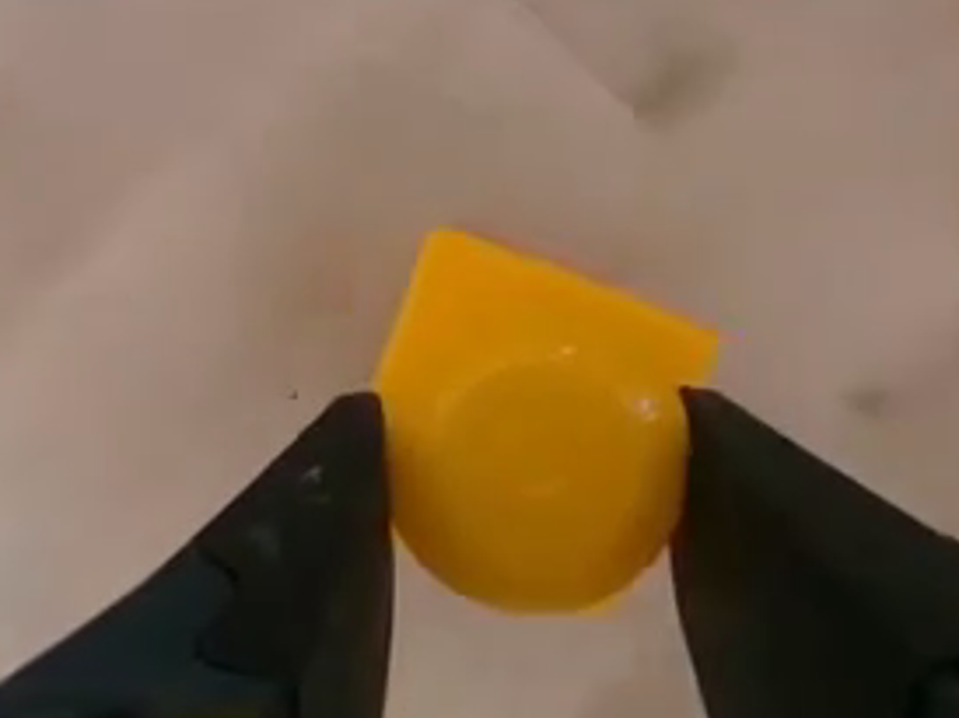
> Width of the small yellow block greater than 4.8 cm?
No.
> Find the distance between the small yellow block and the camera. Use centimeters. No need to be exact.
Around 9 cm.
